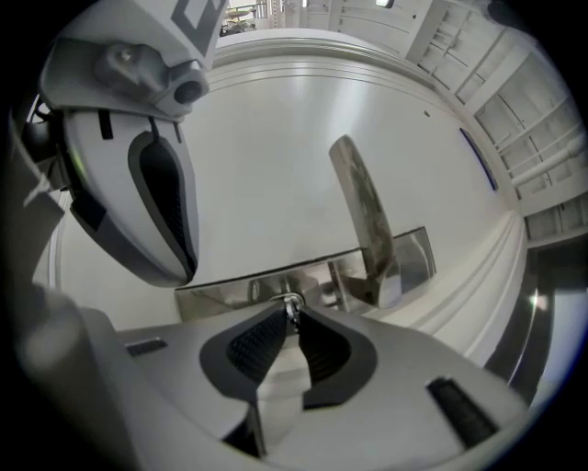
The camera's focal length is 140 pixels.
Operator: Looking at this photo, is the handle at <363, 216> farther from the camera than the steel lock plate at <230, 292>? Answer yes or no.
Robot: No.
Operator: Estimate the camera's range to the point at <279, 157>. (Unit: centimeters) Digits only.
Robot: 17.0
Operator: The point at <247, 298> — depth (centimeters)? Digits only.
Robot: 12.4
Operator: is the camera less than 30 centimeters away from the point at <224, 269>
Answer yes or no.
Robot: Yes.
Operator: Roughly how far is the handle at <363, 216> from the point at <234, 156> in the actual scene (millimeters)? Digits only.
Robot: 178
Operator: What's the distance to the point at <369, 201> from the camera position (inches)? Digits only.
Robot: 3.4
